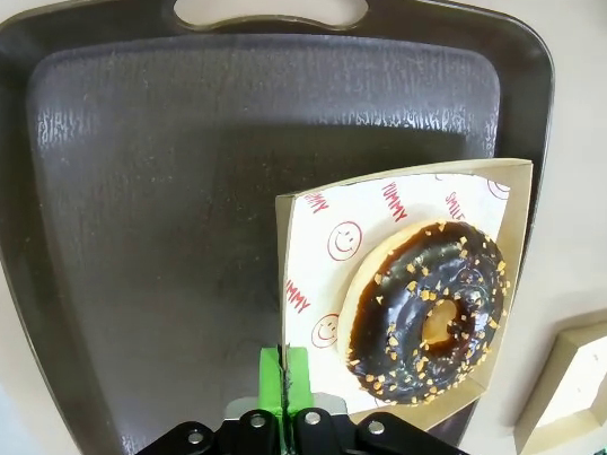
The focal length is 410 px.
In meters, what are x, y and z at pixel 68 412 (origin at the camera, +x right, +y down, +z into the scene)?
(-0.155, 0.120, 0.217)

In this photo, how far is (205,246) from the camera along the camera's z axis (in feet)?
0.690

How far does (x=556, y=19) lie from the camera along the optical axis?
0.616 feet

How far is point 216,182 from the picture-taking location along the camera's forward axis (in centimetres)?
19.9

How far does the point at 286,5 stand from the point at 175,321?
18.0cm

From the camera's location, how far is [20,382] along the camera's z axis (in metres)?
0.232

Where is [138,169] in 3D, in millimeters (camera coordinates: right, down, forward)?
(-82, -29, 190)

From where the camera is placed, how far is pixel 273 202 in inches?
8.13

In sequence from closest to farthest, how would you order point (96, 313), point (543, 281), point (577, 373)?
point (96, 313)
point (543, 281)
point (577, 373)

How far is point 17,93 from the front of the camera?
6.32 inches

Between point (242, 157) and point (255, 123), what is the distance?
0.018 metres

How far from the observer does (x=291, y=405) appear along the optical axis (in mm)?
109

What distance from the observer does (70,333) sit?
0.712 feet

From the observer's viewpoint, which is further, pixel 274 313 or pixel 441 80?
pixel 274 313

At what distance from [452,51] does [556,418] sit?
14.86 inches

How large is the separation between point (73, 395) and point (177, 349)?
0.083m

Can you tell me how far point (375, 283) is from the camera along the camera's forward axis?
148 millimetres

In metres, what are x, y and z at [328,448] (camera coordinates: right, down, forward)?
(0.006, 0.052, 0.086)

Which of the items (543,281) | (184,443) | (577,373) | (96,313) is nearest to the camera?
(184,443)

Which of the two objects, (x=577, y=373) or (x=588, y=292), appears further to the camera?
(x=577, y=373)

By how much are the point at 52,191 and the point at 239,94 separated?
0.362 ft

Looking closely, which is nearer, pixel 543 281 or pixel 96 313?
pixel 96 313

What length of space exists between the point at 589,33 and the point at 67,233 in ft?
1.097
